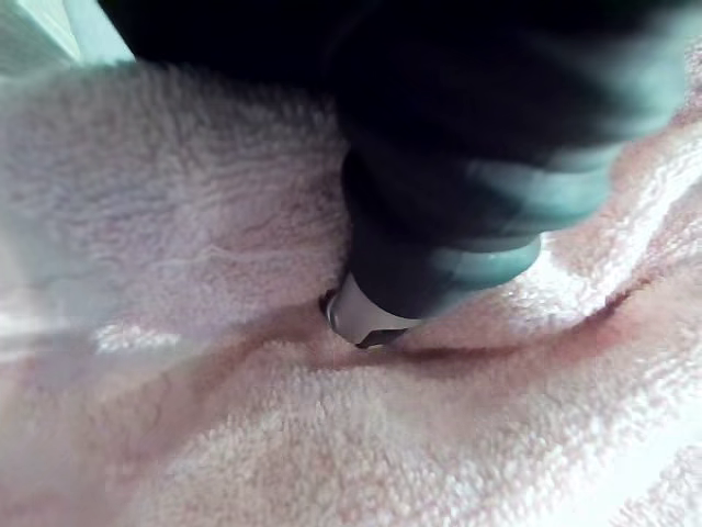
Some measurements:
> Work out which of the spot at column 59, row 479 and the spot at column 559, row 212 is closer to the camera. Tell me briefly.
The nearer one is the spot at column 559, row 212.
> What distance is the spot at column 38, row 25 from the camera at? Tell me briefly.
13.3 centimeters.
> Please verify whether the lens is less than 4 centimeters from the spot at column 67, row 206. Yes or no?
no
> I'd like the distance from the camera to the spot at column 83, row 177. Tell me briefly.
Depth: 8.6 centimeters.
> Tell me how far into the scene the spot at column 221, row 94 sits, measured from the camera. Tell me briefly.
About 7.7 centimeters.
